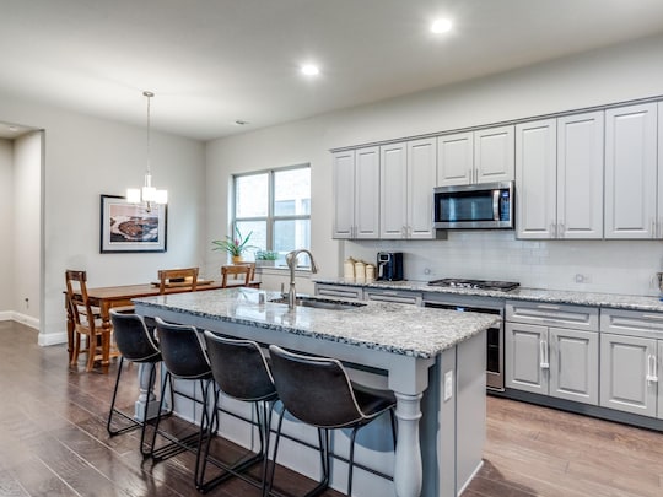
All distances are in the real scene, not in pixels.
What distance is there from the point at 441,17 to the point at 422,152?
55.8 inches

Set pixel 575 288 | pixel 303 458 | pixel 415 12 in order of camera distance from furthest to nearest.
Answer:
1. pixel 575 288
2. pixel 415 12
3. pixel 303 458

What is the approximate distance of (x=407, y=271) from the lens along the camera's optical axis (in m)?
4.82

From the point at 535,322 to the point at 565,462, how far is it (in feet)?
3.60

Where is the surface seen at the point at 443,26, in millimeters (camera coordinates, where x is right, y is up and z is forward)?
(850, 1679, 3257)

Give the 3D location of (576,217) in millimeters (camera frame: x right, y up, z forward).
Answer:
(2013, 252, 3525)

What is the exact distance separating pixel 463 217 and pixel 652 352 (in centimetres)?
179

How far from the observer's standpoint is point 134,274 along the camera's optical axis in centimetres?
622

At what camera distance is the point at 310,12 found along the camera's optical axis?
10.2ft

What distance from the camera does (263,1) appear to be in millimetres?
2952

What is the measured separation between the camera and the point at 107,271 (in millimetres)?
5919

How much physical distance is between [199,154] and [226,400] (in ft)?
16.9

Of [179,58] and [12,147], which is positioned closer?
[179,58]

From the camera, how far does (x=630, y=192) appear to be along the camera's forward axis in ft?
10.8

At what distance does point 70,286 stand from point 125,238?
1557 millimetres

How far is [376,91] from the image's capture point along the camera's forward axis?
15.4 ft

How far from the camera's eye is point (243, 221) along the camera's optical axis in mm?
6745

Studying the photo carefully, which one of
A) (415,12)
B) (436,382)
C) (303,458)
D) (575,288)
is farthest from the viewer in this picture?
(575,288)

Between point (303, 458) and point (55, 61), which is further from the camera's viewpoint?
point (55, 61)

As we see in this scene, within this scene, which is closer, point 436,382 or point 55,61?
point 436,382

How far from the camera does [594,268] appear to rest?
3665 mm

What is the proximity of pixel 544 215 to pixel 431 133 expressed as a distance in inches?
54.8

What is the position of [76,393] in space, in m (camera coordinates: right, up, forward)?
(-2.20, -1.25, 3.73)
